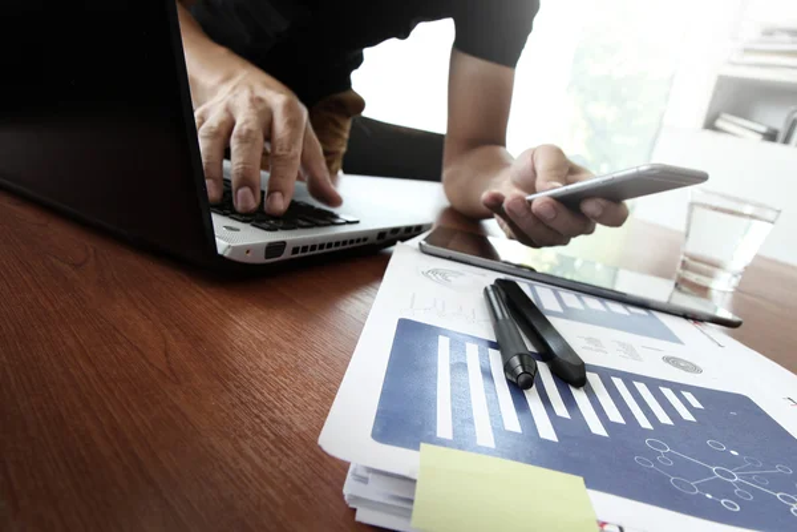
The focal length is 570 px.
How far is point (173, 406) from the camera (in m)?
0.305
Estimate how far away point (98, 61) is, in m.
0.386
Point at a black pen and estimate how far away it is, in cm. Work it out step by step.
Position in the image: (510, 341)
Endpoints: (489, 286), (528, 389)
Size in the image = √((528 − 489)² + (389 − 286)²) = 110 px
Physical size ≈ 7.0 cm
Depth = focal length × physical size / size in the image = 570 × 7.0 / 110 = 36.3 cm
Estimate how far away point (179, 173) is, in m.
0.380
